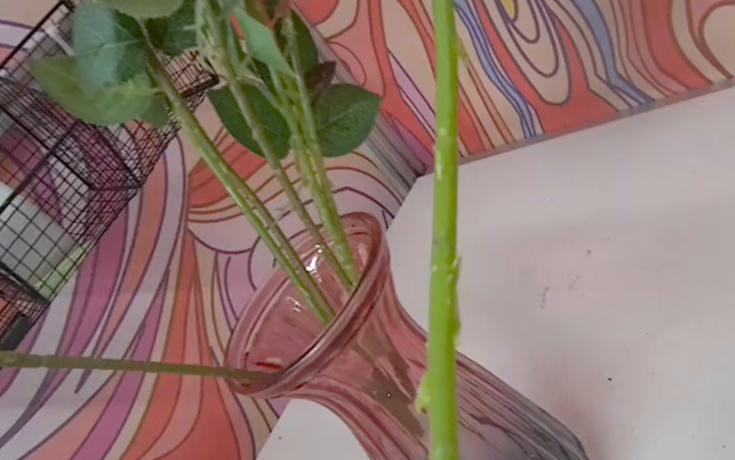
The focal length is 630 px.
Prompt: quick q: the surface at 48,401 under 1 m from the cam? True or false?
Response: true

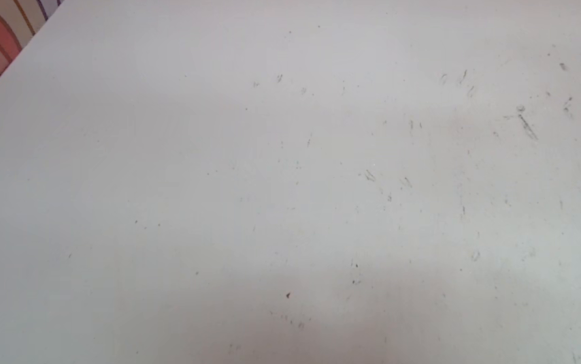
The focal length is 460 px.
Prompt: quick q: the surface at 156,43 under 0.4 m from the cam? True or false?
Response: true

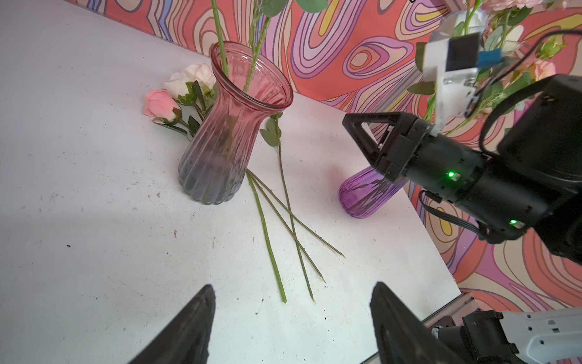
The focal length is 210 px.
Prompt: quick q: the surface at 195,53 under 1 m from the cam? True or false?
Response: true

